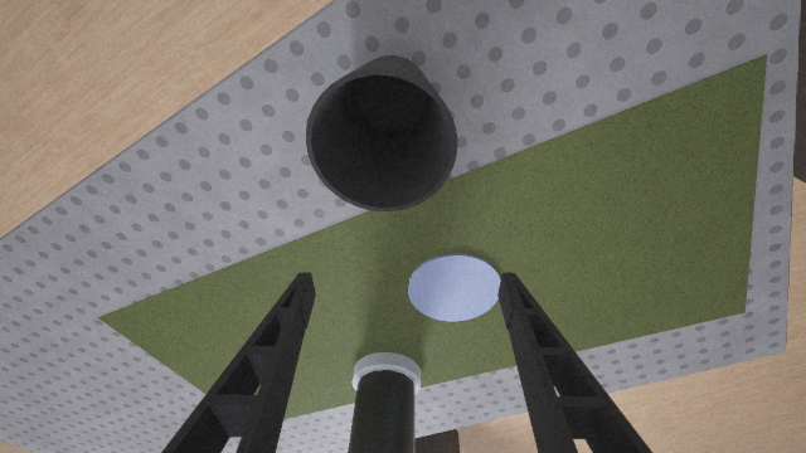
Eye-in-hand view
**What's the straight-line gap from fingertip to the cup (m)? Tell me briefly.**
That's about 0.165 meters.

**What's the straight-line gap from fingertip to the coaster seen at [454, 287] (m)? Tell me briefly.**
That's about 0.251 meters.

**What's the straight-line gap from fingertip to pixel [92, 208] (m)? Tell me briefly.**
That's about 0.361 meters.

**What's the straight-line gap from fingertip to pixel [506, 6] (m)? Tell me briefly.**
That's about 0.205 meters.

**What's the straight-line gap from fingertip to pixel [425, 227] (m)? Tell me briefly.**
That's about 0.203 meters.

